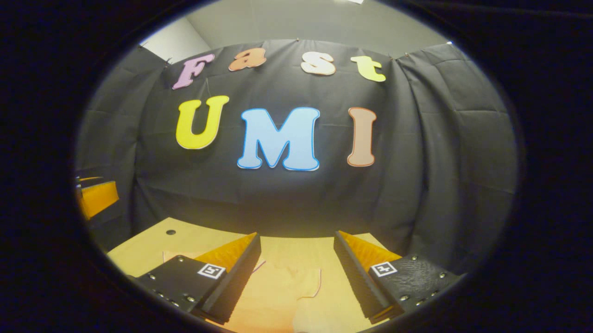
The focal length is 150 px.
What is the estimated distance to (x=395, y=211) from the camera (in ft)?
1.580

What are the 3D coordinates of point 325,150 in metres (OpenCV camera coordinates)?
(0.094, -0.074, 0.476)

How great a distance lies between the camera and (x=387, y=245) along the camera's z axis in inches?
19.97

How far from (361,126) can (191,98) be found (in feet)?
2.348

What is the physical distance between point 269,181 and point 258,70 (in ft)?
1.485

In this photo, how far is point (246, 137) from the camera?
476 millimetres

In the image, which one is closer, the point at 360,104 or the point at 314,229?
the point at 360,104

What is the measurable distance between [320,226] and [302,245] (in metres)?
0.115

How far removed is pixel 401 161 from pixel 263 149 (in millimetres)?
497

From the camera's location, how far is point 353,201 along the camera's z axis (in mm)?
512

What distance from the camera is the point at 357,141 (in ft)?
1.522

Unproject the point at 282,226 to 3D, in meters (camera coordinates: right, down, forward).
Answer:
(-0.057, 0.255, 0.547)

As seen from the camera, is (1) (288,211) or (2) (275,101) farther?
(1) (288,211)

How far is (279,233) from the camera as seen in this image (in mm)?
559

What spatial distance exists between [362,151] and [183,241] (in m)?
0.874

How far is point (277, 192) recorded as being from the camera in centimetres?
51.4

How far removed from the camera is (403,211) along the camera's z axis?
1.557ft

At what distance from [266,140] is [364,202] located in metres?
0.440

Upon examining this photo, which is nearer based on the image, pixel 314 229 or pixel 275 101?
pixel 275 101

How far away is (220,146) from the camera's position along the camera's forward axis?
49.4 centimetres

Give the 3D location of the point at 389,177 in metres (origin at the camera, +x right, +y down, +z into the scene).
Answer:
(0.339, 0.030, 0.470)
